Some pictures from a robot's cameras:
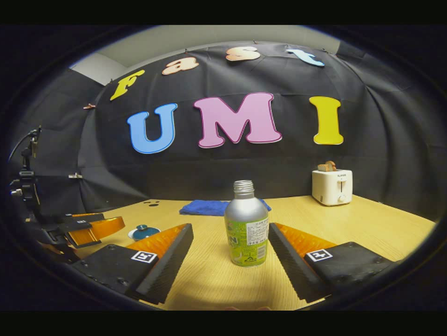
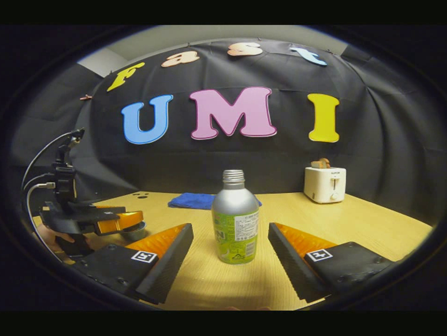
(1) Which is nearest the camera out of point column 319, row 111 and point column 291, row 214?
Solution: point column 291, row 214
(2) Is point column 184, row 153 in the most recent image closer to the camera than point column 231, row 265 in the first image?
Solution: no
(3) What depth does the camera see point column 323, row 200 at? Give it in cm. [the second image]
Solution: around 45.1 cm
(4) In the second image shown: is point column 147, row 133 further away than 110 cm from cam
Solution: no
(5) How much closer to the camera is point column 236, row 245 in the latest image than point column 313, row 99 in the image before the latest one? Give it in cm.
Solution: 35.0 cm
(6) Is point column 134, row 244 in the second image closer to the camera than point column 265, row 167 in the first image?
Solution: yes
